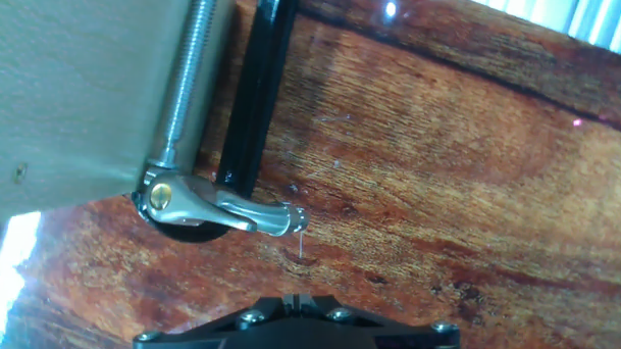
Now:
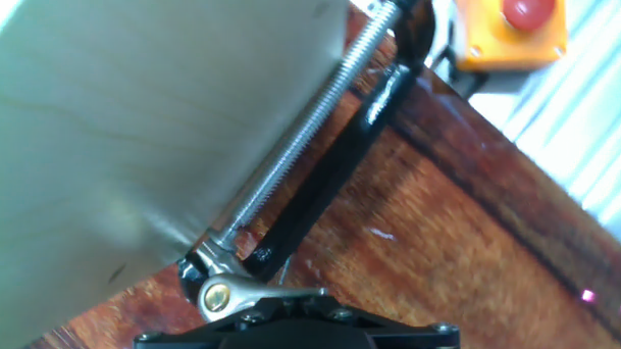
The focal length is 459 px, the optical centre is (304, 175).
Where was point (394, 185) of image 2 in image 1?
[325, 68]
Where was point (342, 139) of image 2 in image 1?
[253, 39]
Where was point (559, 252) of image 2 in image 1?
[501, 64]
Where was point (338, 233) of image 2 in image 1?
[292, 134]
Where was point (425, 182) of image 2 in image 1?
[353, 52]
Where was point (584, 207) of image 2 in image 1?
[508, 12]
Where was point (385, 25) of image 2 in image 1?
out of view
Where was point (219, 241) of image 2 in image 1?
[161, 163]
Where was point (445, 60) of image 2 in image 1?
out of view
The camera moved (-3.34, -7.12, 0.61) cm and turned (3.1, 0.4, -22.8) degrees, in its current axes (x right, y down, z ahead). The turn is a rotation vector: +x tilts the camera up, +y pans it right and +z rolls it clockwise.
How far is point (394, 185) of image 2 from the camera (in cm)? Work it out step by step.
Same point in image 1: (325, 68)
Lens distortion: small
With the camera's turn undone = (325, 68) rotated by (-3.1, -0.4, 22.8) degrees = (356, 109)
Shift in y = 109 - 185 = -76 px
Pixels from centre = 109 - 175 = -66 px
Depth = (focal length * move down - pixels from centre * move ahead) / shift = (459 * (-7.12) - (-66) * 0.61) / (-76) = (-3268.08 - (-40.26)) / (-76) = -3227.82 / (-76) = 42.5 cm
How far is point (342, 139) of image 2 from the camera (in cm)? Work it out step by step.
Same point in image 1: (253, 39)
Lens distortion: small
With the camera's turn undone = (253, 39) rotated by (-3.1, -0.4, 22.8) degrees = (302, 55)
Shift in y = 55 - 139 = -84 px
Pixels from centre = 55 - 175 = -120 px
Depth = (focal length * move down - pixels from centre * move ahead) / shift = (459 * (-7.12) - (-120) * 0.61) / (-84) = (-3268.08 - (-73.2)) / (-84) = -3194.88 / (-84) = 38.0 cm
